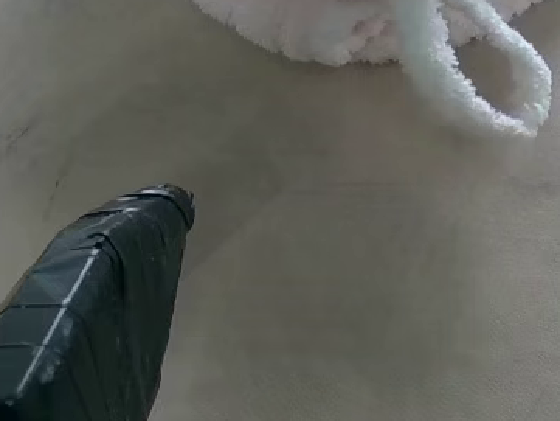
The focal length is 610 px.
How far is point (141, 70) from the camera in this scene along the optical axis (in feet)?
0.527

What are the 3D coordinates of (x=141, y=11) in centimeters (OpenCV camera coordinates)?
(-3.9, -5.7, 17.4)

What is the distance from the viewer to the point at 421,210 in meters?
0.128

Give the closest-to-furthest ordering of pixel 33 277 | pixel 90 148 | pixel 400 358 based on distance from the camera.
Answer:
pixel 33 277
pixel 400 358
pixel 90 148

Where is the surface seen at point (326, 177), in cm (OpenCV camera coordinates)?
(1.0, -0.7, 13.4)

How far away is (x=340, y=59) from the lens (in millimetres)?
140

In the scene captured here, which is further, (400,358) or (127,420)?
(400,358)

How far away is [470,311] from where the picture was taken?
11.5 centimetres

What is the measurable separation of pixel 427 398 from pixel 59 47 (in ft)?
0.431

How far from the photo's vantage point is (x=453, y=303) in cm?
11.6

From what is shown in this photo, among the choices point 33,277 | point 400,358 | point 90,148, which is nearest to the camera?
point 33,277

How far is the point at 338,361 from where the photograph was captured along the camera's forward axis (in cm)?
11.3

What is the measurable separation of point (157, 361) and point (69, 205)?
0.211 feet

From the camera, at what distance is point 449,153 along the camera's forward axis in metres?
0.134

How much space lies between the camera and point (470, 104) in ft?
0.398

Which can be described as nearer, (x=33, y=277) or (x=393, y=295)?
(x=33, y=277)

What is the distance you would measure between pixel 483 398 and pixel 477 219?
1.41 inches

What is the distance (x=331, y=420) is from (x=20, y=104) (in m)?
0.110

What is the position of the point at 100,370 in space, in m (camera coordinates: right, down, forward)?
(-0.019, 0.017, 0.069)

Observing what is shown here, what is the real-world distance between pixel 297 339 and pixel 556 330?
0.047 metres

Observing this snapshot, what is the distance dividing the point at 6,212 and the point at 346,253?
7.6cm

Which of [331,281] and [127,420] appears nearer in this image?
[127,420]

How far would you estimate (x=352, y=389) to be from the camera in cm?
11.0
